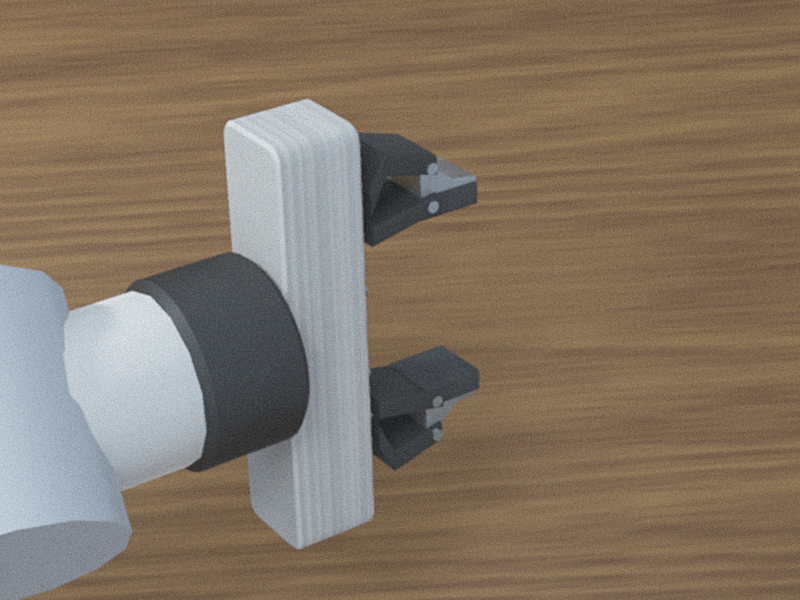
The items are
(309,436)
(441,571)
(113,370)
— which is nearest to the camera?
(113,370)

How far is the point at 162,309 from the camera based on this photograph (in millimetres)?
693

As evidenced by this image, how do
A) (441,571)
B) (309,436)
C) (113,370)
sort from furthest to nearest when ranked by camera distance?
(441,571) → (309,436) → (113,370)

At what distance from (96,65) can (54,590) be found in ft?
0.85

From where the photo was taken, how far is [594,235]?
38.05 inches

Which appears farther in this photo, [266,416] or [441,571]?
[441,571]

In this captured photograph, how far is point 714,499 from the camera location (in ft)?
3.02

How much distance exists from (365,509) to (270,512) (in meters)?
0.04

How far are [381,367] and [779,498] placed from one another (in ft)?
0.77

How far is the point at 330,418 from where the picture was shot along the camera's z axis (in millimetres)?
740

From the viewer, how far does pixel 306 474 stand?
74.4 centimetres

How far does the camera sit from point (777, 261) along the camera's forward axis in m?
0.96

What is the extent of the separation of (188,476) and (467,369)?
190mm

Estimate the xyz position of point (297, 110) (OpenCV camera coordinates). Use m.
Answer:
(-0.036, -0.066, 0.710)

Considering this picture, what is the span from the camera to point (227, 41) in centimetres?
99.8

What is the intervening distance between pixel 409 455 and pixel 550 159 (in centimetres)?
24.9

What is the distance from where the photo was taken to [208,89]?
988mm

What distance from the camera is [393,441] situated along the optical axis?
0.78 m

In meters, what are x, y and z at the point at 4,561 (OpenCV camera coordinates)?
(-0.127, 0.084, 0.654)

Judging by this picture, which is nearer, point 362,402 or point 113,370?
point 113,370

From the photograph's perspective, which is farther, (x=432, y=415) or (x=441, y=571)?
(x=441, y=571)

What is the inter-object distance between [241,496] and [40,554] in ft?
0.86

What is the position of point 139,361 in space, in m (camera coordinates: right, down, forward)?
(-0.087, 0.020, 0.677)
